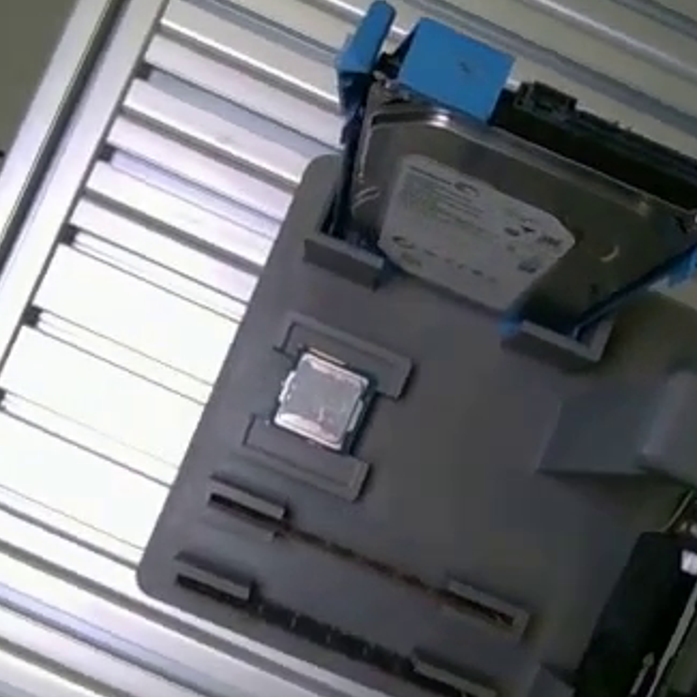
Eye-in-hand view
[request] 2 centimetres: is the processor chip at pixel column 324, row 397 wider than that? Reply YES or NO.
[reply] YES
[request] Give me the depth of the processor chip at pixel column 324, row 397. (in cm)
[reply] 35.6
